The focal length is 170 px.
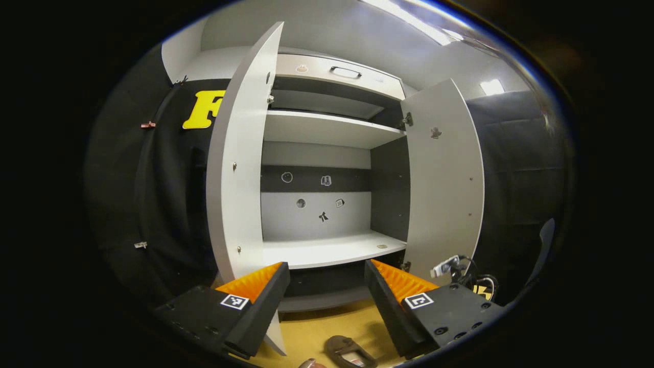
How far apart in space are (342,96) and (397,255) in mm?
705

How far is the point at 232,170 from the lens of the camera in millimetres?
148

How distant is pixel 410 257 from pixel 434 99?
0.592 m

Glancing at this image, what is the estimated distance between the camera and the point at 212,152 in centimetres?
11.4

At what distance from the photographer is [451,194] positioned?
0.337 m

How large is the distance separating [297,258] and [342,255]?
0.133m

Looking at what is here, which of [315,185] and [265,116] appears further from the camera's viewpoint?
[315,185]

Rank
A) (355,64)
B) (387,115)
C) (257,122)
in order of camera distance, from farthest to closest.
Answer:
(387,115) → (355,64) → (257,122)

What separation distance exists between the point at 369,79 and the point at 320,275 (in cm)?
87.8

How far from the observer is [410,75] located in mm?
1715

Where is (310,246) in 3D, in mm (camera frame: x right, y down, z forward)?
(-55, 237, 538)

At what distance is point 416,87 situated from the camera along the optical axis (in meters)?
1.975

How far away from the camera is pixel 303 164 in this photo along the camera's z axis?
663mm

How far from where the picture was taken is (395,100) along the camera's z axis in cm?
49.3

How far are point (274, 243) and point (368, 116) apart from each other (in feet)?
2.437

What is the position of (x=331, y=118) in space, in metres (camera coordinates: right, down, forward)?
(0.015, -0.222, 0.426)

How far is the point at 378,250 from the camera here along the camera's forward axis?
0.479m

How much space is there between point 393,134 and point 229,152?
535 mm

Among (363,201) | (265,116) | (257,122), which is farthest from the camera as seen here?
(363,201)

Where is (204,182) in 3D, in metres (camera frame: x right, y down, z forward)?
(-0.581, -0.027, 0.621)

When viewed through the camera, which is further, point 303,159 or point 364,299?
point 303,159

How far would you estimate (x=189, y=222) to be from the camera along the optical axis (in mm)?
585

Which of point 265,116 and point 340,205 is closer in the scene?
point 265,116
